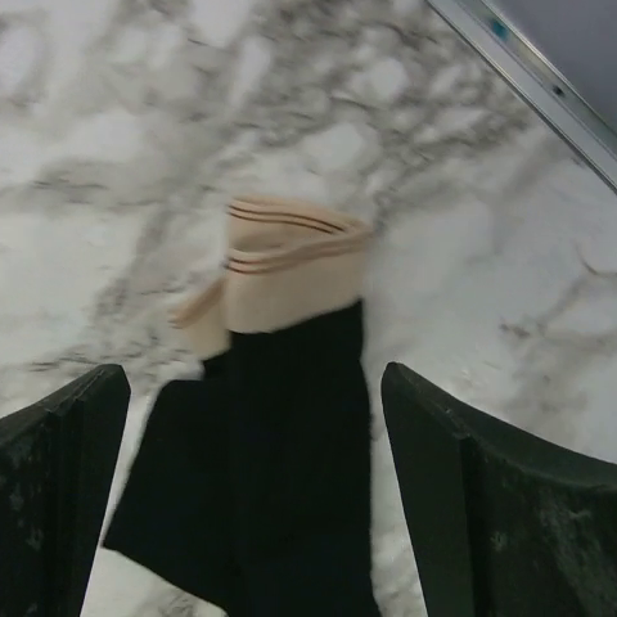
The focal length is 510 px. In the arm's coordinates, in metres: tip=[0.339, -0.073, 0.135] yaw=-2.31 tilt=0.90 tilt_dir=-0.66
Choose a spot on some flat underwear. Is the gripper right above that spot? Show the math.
Flat underwear: pixel (283, 436)
Going straight down, the gripper lands at: (277, 361)
Offset right in the picture ≈ 0.001 m
Offset up in the picture ≈ -0.035 m
Picture right, in the arm's axes = (cos(yaw), sin(yaw)) = (cos(-2.31), sin(-2.31)) = (-0.674, -0.739)
Picture up, in the arm's axes = (-sin(yaw), cos(yaw)) = (0.739, -0.674)
Move = offset right × picture right + offset up × picture up = 0.001 × (-0.674, -0.739) + (-0.035) × (0.739, -0.674) = (-0.027, 0.023) m
Target = tip + move = (0.339, -0.073) + (-0.027, 0.023) = (0.312, -0.050) m
Distance to move = √((-0.027)² + 0.023²) = 0.035 m
Lined up (within 0.02 m)? 0.035 ≥ 0.02, so no
